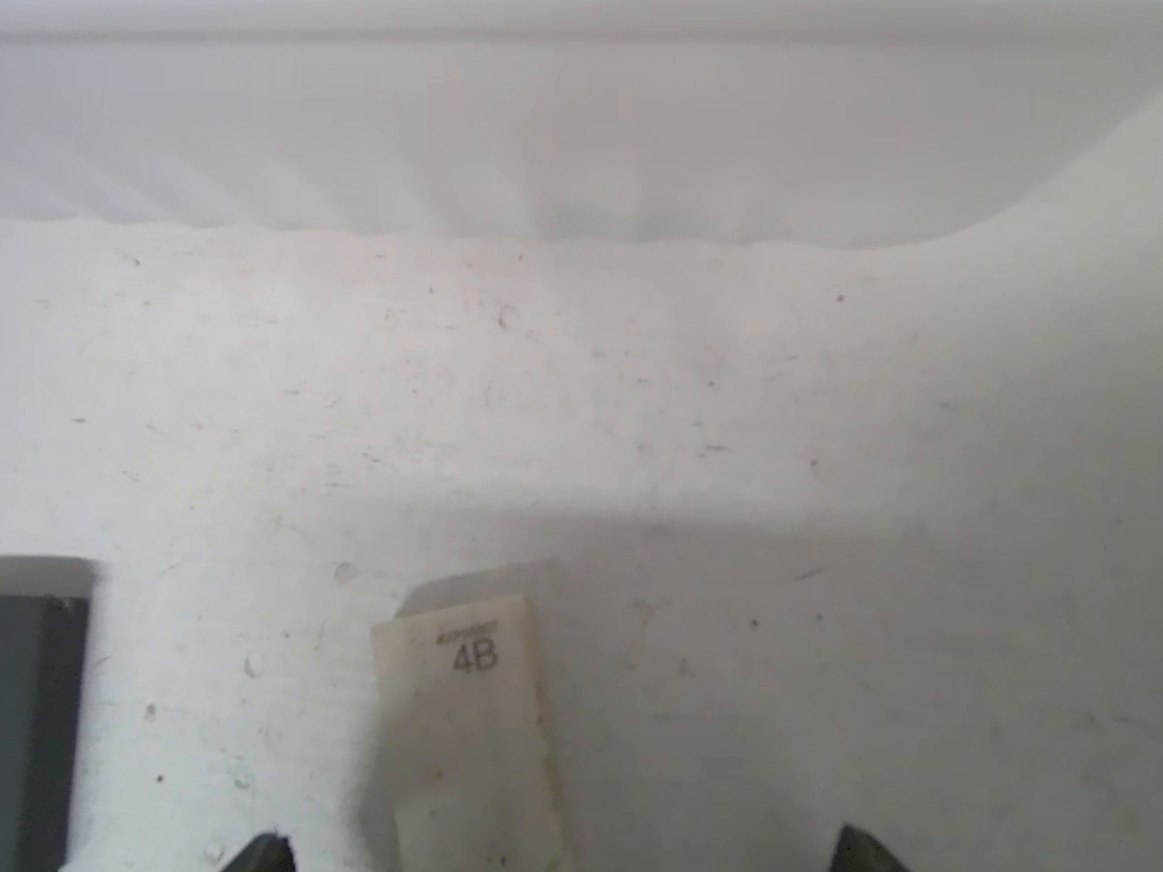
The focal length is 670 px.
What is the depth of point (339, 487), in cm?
12.0
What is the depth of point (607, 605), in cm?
11.2
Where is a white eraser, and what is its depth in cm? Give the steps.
Position in the image: (478, 765)
Endpoints: (390, 786), (552, 757)
Apparent size = sqrt((552 - 390)**2 + (786 - 757)**2) = 165 px
Physical size ~ 2.5 cm
Depth = focal length * physical size / apparent size = 670 * 2.5 / 165 = 10.2 cm
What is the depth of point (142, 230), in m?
0.130
